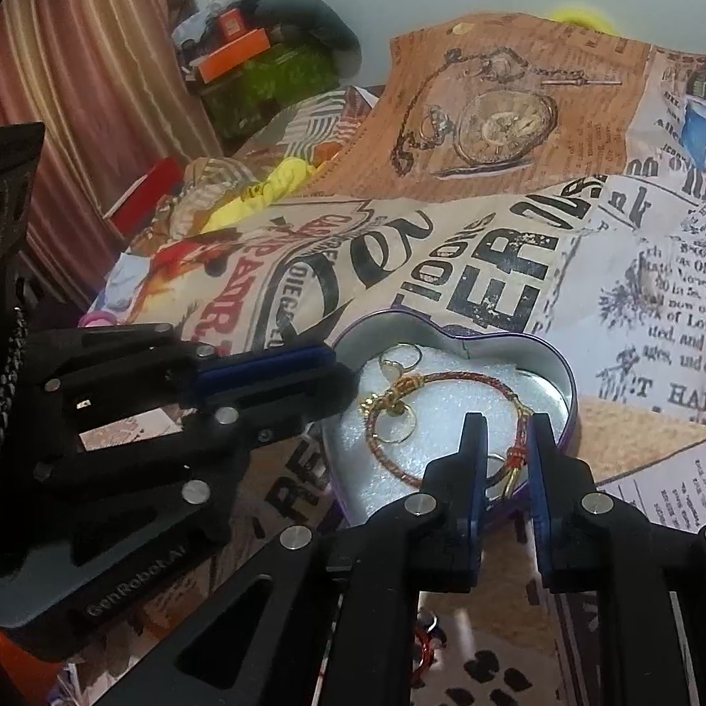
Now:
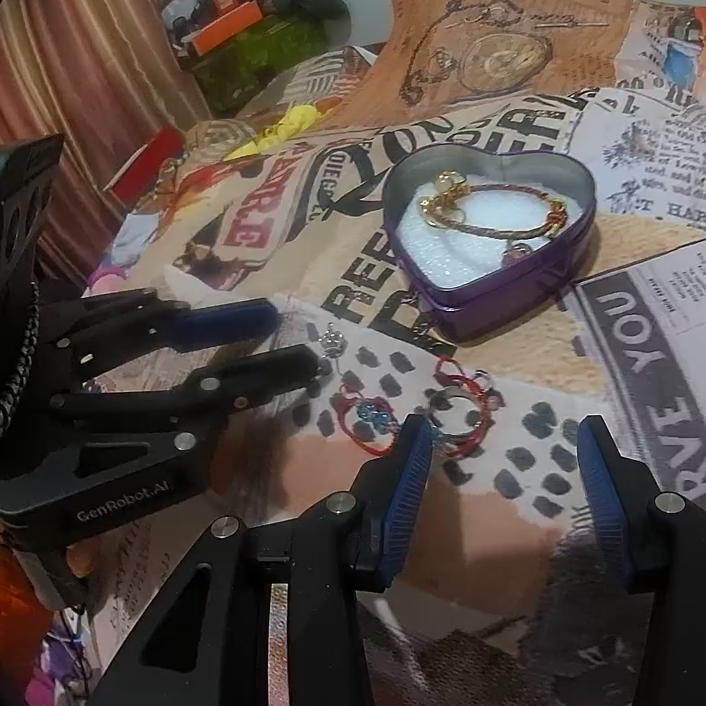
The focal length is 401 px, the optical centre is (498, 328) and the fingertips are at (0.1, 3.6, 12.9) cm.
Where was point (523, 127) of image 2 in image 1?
[504, 260]
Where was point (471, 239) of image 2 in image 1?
[416, 471]
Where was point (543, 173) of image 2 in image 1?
[516, 354]
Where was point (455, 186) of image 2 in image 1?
[404, 380]
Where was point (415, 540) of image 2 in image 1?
out of view
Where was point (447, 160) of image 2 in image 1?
[403, 328]
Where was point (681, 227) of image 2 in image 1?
[682, 423]
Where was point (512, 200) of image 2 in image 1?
[473, 401]
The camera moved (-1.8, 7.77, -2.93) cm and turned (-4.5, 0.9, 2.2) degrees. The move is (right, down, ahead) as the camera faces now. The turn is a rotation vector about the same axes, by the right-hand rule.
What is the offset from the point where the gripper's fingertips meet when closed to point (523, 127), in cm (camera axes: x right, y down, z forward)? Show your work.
In image 1: (504, 260)
Lens distortion: too large to triangulate
Estimated depth ≈ 23.7 cm
Right of the camera ≈ 1.6 cm
Down from the camera ≈ -13.0 cm
Offset = (right, down, depth) − fingertips = (1.6, -13.0, 23.7) − (0.1, 3.6, 12.9) = (1.5, -16.6, 10.8) cm
Is that point where the fingertips would close? no
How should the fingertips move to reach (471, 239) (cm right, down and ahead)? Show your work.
In image 1: (416, 471)
Lens distortion: small
Corrected for the turn = (416, 471) rotated by (4.5, -0.9, -2.2) degrees = (416, 440)
Disparity in y = 440 − 239 = 201 px
Pixels from centre = 440 − 328 = 112 px
Depth = (focal length × move down − pixels from centre × move ahead) ÷ disparity = (401 × 7.77 − 112 × (-2.93)) ÷ 201 = (3115.77 − (-328.16)) ÷ 201 = 3443.93 ÷ 201 = 17.1 cm
Right of the camera = (x − centre x) × depth ÷ focal length = (471 − 498) × 17.1 ÷ 401 = -1.2 cm
Down from the camera = (y − centre y) × depth ÷ focal length = (239 − 328) × 17.1 ÷ 401 = -3.8 cm
Offset = (right, down, depth) − fingertips = (-1.2, -3.8, 17.1) − (0.1, 3.6, 12.9) = (-1.3, -7.4, 4.2) cm
Is that point where the fingertips would close? no
